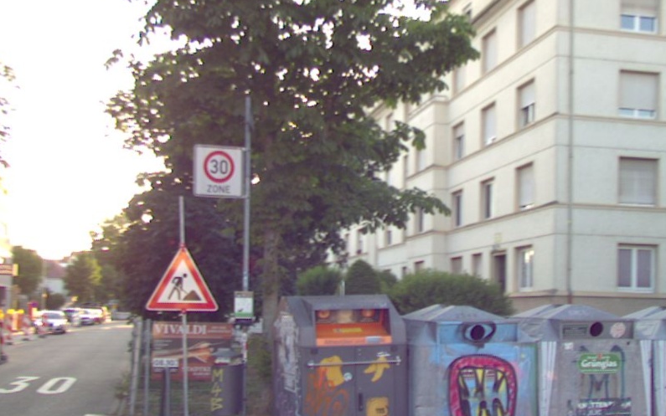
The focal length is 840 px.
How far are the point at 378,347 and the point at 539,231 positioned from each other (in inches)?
863

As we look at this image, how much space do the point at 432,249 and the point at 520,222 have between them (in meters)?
8.27

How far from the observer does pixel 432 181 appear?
130 feet

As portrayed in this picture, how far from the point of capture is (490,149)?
3459cm

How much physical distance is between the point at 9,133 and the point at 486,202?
69.7ft

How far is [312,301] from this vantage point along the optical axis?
9.42 m

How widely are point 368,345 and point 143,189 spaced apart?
12548 mm

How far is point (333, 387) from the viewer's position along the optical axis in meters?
8.75

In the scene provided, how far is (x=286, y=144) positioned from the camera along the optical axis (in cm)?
1126

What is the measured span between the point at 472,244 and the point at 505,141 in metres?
5.06

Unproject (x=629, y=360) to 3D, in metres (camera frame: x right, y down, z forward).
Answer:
(3.46, 1.72, 9.60)

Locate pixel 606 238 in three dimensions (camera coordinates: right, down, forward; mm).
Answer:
(9558, 1025, 29133)

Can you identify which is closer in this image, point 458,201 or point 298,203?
point 298,203

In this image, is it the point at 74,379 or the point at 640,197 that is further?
the point at 640,197

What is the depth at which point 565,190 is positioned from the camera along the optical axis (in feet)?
95.0

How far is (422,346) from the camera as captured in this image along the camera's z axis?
8.91 metres

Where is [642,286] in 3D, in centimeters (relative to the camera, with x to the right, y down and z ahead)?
(1099, 273, 2955)

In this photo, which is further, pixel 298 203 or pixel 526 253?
pixel 526 253

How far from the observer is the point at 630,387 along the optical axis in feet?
31.3

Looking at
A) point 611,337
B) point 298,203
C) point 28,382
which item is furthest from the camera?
point 28,382

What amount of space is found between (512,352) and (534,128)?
74.1ft

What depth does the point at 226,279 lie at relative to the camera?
16.5 meters

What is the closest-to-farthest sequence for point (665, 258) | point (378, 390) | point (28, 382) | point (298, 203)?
1. point (378, 390)
2. point (298, 203)
3. point (28, 382)
4. point (665, 258)
